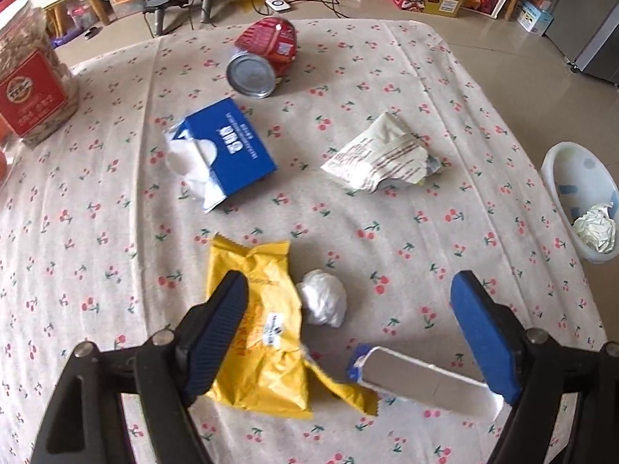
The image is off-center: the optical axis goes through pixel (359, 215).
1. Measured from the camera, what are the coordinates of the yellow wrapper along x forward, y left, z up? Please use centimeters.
[17.9, 5.9, -8.8]
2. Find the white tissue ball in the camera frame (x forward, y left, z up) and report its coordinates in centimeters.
[18.9, 1.6, -6.7]
